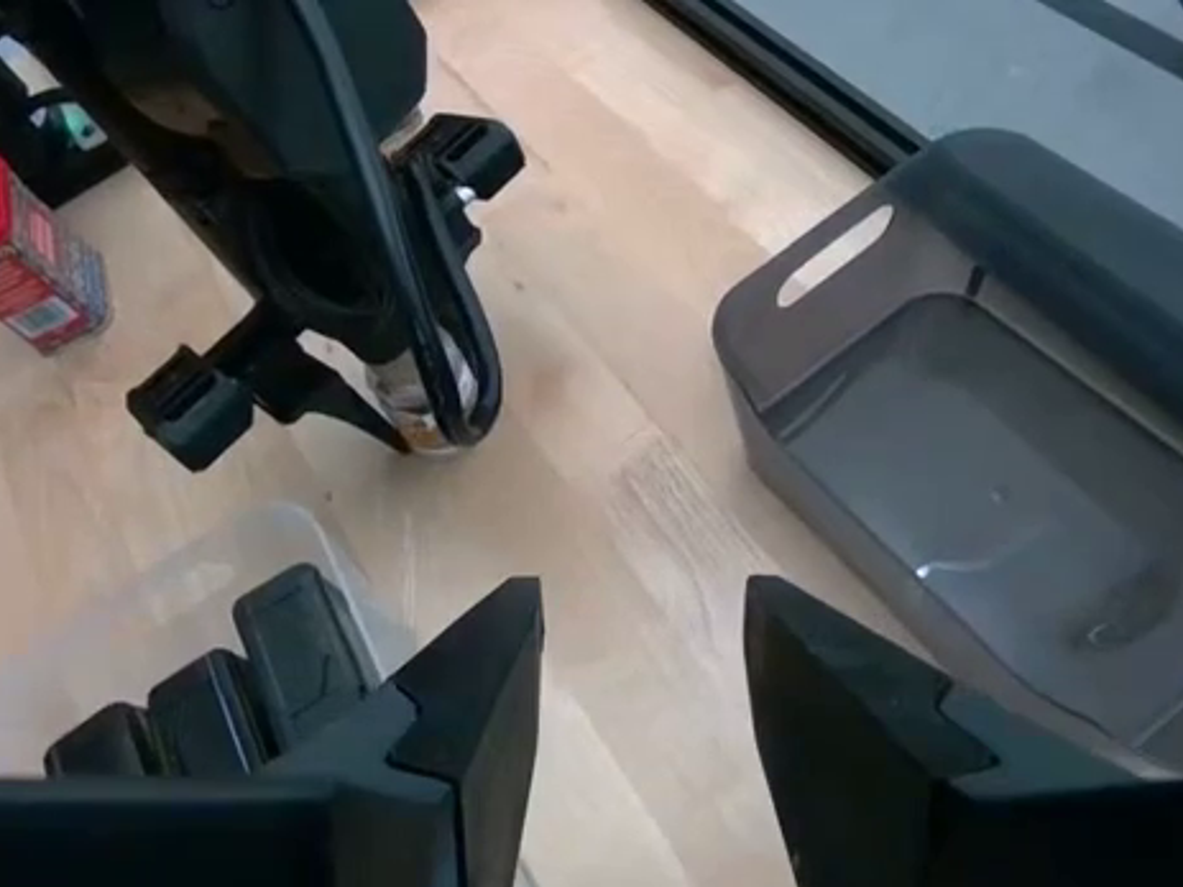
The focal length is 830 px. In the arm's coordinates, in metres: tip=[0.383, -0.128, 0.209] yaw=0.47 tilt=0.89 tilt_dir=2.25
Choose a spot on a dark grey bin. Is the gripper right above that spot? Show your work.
Dark grey bin: pixel (1020, 486)
Where the gripper would land: (745, 793)
Offset right in the picture ≈ 0.116 m
Offset up in the picture ≈ 0.106 m
Picture right, in the arm's axes = (cos(yaw), sin(yaw)) = (cos(0.47), sin(0.47)) = (0.892, 0.453)
Picture up, in the arm's axes = (-sin(yaw), cos(yaw)) = (-0.453, 0.892)
Move = offset right × picture right + offset up × picture up = 0.116 × (0.892, 0.453) + 0.106 × (-0.453, 0.892) = (0.055, 0.147) m
Goal = tip + move = (0.383, -0.128) + (0.055, 0.147) = (0.438, 0.019) m
Distance to move = √(0.055² + 0.147²) = 0.157 m
Lined up (within 0.02 m)? 0.157 ≥ 0.02, so no
